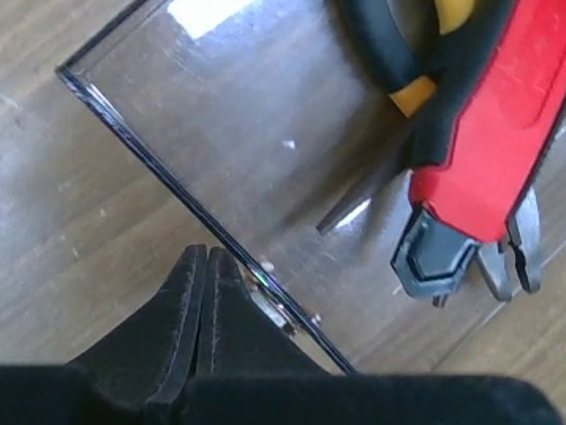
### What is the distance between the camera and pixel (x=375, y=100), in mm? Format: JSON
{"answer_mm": 204}

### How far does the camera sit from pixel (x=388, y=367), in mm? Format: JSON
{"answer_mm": 222}

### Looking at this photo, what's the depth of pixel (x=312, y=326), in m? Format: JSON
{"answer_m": 0.211}

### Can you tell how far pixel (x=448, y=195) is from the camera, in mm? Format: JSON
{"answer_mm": 161}

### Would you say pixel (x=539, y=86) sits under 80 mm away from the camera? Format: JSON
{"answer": false}

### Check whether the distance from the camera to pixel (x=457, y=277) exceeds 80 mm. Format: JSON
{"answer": true}

